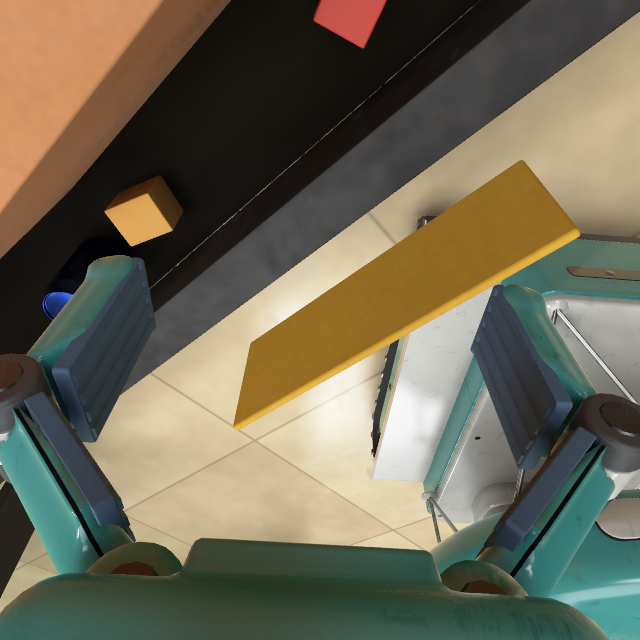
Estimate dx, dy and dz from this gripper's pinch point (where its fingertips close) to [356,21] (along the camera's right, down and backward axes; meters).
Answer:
(0.032, -0.250, -0.261)

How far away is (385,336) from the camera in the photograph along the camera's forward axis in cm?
24.3

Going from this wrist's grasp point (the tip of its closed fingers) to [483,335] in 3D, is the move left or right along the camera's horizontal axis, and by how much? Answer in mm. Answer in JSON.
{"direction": "right", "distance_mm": 48}

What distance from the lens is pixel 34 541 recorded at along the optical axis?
145.3cm

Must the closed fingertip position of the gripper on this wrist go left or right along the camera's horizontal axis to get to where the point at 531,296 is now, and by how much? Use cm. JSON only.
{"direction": "right", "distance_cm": 5.7}

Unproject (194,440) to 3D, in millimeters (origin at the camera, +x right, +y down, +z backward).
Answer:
(-292, 281, -1083)

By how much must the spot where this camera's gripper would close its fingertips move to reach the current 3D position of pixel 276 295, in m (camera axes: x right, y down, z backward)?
(-0.074, -0.038, -0.666)

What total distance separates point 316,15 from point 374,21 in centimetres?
5.0

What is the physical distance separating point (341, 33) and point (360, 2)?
1.06 inches

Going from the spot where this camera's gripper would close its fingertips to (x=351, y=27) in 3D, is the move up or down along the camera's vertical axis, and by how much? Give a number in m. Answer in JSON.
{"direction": "up", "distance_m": 0.247}

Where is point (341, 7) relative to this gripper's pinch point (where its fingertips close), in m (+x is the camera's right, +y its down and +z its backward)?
(0.019, -0.258, -0.255)

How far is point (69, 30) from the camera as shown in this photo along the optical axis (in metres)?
0.173

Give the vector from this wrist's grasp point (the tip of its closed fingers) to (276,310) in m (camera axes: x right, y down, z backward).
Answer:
(-0.076, -0.012, -0.688)

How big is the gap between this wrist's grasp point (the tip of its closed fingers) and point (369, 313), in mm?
133

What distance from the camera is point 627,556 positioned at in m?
0.365

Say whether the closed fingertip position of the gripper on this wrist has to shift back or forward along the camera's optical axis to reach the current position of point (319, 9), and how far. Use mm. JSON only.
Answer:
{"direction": "forward", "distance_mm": 256}

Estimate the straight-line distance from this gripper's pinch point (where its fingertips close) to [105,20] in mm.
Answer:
135

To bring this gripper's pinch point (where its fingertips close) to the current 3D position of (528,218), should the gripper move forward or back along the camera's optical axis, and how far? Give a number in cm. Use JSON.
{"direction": "forward", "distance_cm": 8.7}

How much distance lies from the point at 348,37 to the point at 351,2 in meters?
0.025

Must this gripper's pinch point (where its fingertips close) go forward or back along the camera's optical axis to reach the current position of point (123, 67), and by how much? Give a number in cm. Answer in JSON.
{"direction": "forward", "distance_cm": 6.6}
